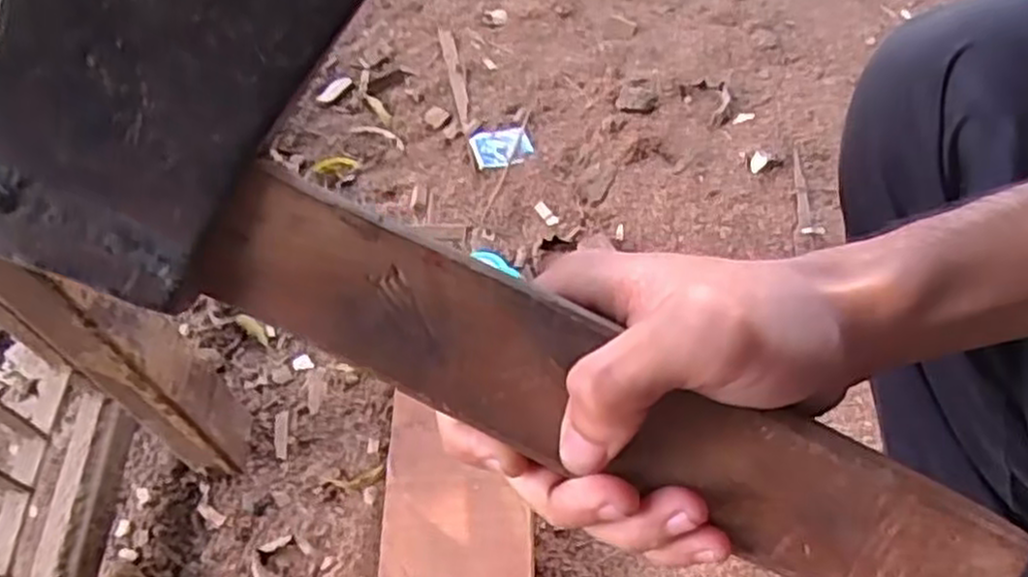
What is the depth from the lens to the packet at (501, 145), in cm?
91.3
